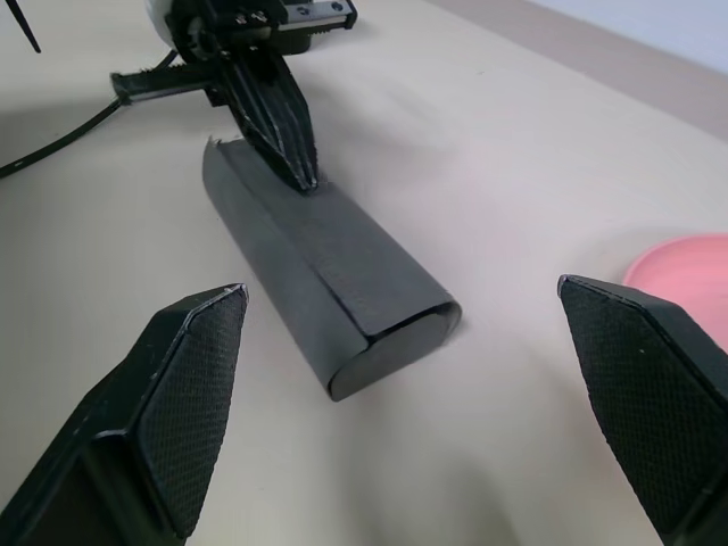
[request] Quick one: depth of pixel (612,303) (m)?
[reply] 0.081m.
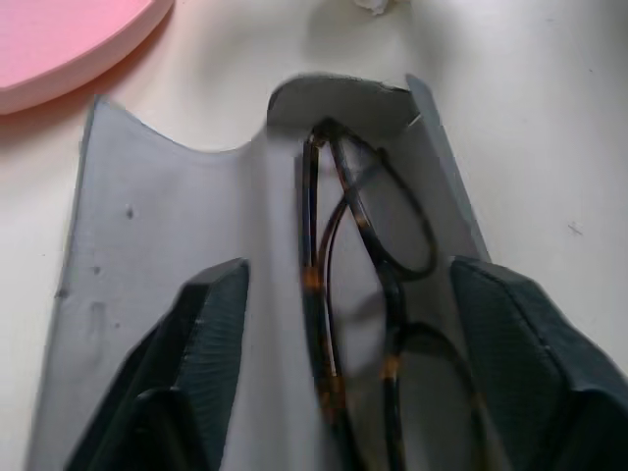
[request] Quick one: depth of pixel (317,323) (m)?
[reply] 0.126m.
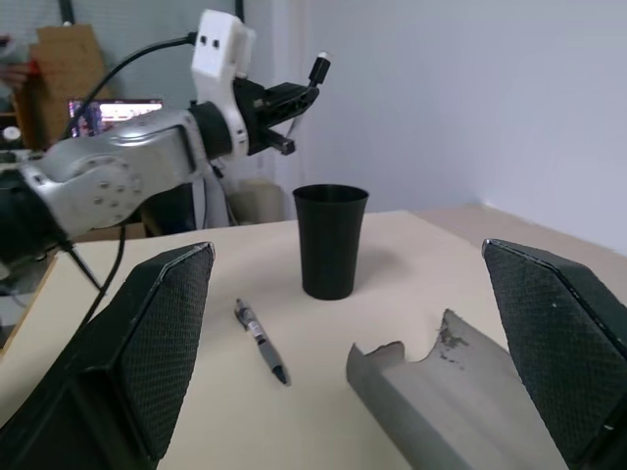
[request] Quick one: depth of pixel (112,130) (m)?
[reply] 0.283m.
